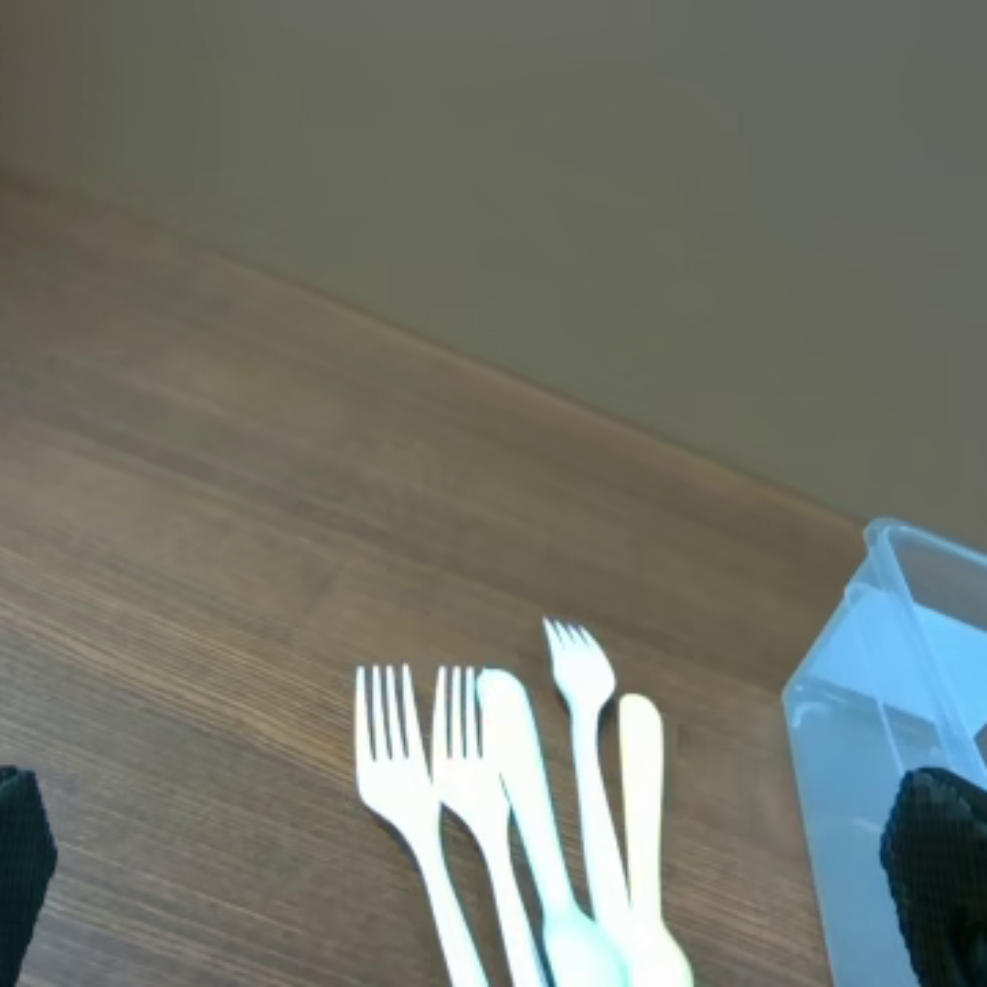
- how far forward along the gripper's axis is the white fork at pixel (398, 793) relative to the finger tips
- 15.7 cm
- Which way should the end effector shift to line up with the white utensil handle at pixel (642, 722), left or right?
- right
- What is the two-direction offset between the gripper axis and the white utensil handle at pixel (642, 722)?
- right by 6.9 cm, then down by 17.5 cm
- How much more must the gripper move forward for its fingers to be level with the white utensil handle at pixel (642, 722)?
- 21.9 cm
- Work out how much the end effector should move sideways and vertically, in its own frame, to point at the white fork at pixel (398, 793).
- left by 2.6 cm, then down by 15.3 cm
